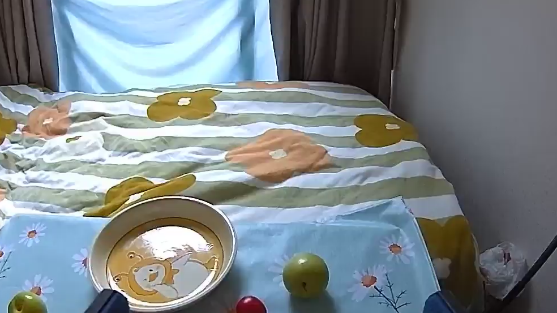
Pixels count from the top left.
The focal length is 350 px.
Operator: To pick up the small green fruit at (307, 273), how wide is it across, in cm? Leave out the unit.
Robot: 5.3
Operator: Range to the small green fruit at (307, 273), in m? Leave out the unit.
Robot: 0.389
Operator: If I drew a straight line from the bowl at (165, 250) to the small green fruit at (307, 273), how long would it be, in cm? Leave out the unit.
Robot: 20.0
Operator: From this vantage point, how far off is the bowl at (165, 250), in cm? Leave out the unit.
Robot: 46.0
